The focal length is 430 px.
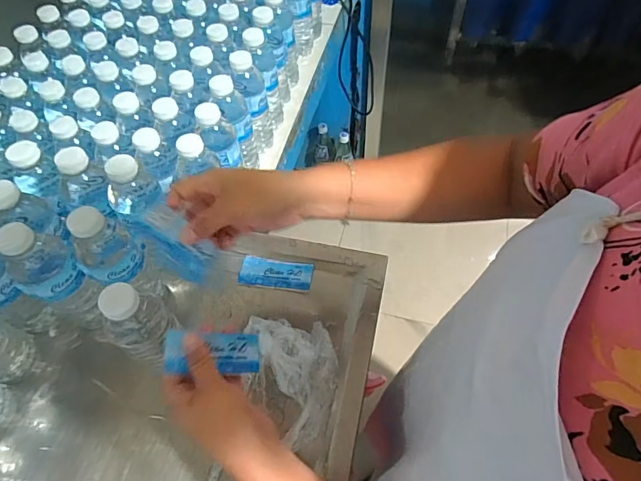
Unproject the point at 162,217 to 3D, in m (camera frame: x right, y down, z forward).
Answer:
(-0.142, -0.021, 0.391)

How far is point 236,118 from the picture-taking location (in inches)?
24.34

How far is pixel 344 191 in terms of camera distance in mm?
398

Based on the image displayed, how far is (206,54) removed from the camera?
2.027ft

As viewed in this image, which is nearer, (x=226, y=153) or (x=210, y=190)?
(x=210, y=190)

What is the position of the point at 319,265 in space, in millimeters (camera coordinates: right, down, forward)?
(-2, 33, 576)

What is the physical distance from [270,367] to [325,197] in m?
0.225

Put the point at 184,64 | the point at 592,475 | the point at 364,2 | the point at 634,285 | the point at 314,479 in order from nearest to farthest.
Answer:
the point at 592,475
the point at 634,285
the point at 314,479
the point at 184,64
the point at 364,2

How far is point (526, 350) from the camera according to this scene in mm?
252

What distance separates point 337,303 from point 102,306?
10.87 inches

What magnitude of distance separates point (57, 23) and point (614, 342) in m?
0.874

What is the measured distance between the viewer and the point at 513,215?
43.7 centimetres

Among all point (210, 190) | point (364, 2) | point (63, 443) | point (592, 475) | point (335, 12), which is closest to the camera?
point (592, 475)

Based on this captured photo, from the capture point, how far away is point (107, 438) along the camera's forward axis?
47.7 cm

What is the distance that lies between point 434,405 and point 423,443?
29 millimetres

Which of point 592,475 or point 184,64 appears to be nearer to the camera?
point 592,475

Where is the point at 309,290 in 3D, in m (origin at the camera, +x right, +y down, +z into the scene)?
(-0.014, 0.064, 0.560)

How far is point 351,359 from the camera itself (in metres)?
0.518

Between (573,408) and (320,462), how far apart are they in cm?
30.9

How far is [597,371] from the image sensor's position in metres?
0.212

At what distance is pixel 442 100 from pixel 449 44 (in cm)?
53.2

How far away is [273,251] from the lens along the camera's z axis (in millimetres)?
586

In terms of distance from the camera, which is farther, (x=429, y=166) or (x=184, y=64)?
(x=184, y=64)
